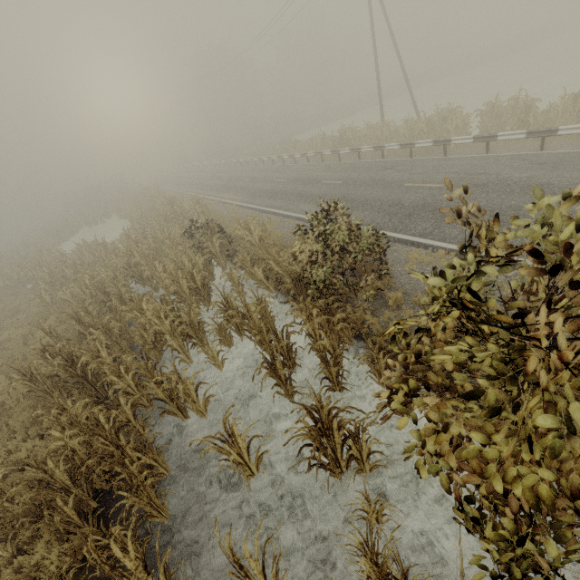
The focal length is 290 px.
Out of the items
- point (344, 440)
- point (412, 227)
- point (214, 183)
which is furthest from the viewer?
point (214, 183)

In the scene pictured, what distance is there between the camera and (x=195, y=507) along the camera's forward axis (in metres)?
5.04

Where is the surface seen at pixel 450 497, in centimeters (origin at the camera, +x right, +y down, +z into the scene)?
(231, 298, 417)

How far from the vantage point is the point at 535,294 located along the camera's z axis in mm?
3365

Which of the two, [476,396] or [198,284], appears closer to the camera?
[476,396]

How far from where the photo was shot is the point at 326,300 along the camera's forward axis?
6.07 m

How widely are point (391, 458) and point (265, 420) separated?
253 cm

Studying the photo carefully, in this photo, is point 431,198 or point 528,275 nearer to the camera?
point 528,275

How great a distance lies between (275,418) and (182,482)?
6.72 ft

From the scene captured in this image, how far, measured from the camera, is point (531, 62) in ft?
107

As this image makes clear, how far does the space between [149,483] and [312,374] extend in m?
3.63

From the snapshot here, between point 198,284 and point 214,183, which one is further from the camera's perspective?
point 214,183

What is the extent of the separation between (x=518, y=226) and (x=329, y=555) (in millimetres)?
4746

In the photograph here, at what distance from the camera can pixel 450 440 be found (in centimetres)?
272

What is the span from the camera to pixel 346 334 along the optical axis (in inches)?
265

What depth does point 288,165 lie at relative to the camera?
25.4m

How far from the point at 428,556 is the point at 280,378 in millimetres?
3276

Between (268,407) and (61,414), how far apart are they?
422cm

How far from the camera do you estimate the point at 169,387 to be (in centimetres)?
593

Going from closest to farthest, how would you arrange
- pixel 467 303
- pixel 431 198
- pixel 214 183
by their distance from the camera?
pixel 467 303, pixel 431 198, pixel 214 183

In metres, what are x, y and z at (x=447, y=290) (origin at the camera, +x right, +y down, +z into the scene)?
(1.49, 0.00, 2.75)

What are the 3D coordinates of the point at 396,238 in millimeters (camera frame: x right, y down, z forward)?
(3471, -1669, 9453)
